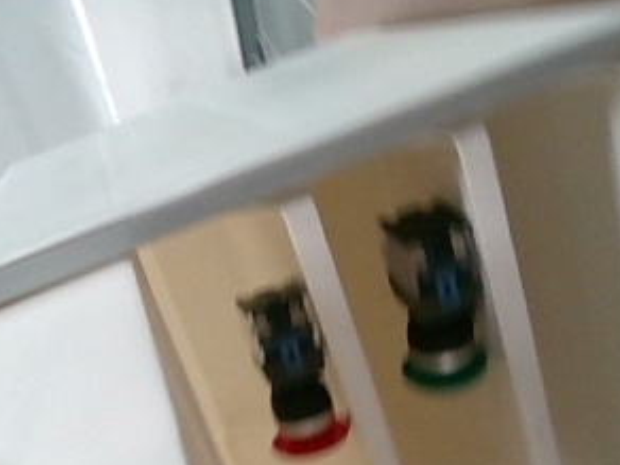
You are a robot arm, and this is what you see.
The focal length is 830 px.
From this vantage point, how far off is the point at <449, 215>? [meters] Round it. 0.35 m
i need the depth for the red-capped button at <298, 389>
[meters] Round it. 0.38 m
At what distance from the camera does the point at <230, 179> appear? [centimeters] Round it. 28 cm
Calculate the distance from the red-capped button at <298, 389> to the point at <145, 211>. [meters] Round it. 0.14 m
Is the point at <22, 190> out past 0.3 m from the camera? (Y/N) Y
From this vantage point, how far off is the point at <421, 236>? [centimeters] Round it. 34 cm
